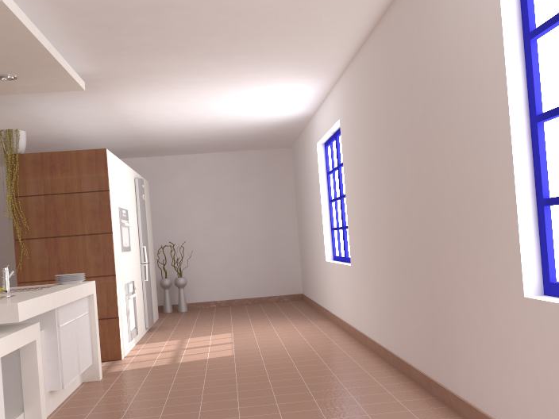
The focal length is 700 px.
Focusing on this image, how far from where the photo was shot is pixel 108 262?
6638 mm

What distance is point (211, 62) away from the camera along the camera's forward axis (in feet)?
18.9

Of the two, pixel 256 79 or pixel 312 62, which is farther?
pixel 256 79

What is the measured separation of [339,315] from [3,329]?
4.51 metres

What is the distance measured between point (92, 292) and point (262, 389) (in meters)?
1.69

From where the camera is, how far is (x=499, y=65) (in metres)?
2.96

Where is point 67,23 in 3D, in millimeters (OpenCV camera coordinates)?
(-1349, -1186, 4554)

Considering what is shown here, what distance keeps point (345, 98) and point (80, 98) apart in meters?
2.50

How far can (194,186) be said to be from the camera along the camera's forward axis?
11435 mm

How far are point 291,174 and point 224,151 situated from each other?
115cm

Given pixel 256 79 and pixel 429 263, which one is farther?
pixel 256 79

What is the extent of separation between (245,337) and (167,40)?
355cm

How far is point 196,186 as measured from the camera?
11.4 m

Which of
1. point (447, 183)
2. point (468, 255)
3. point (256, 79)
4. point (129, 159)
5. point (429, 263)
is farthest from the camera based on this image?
point (129, 159)

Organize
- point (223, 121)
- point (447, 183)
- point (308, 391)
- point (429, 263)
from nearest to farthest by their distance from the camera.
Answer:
1. point (447, 183)
2. point (429, 263)
3. point (308, 391)
4. point (223, 121)

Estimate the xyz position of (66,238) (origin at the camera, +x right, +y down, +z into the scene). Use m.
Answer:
(-1.99, 0.27, 6.62)

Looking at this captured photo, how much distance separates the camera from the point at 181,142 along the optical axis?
10.1 m

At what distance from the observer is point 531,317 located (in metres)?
2.79

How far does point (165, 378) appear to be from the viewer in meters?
5.48

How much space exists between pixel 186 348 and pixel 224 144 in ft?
14.2

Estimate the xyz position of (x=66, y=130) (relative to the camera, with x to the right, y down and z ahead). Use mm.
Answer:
(-2525, -935, 8424)

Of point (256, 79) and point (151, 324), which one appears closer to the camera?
point (256, 79)

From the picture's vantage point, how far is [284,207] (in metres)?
11.5
